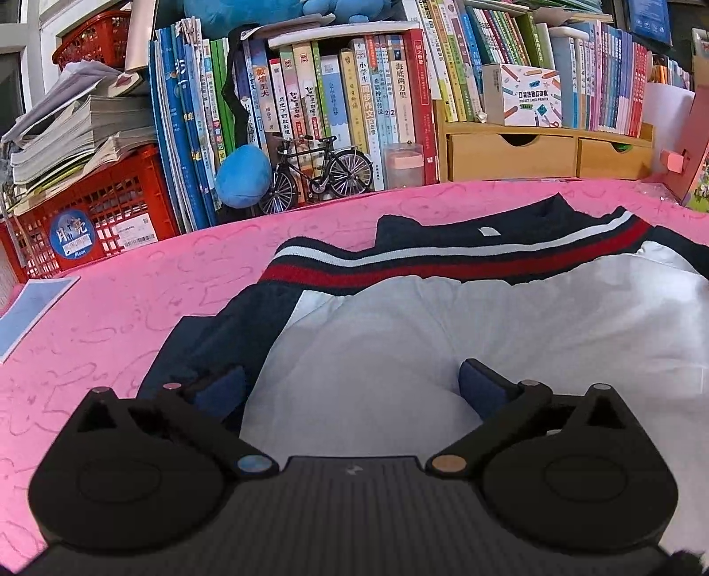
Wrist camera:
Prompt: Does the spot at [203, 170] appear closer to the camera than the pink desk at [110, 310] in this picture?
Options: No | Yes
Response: No

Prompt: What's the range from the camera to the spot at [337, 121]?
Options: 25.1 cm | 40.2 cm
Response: 40.2 cm

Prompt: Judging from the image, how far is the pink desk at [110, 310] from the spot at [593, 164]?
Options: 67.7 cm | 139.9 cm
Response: 67.7 cm

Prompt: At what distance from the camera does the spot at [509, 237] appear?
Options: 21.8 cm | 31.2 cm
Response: 21.8 cm

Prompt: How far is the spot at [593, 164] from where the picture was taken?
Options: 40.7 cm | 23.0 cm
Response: 40.7 cm

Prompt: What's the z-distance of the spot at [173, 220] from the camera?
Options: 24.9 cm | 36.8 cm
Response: 36.8 cm

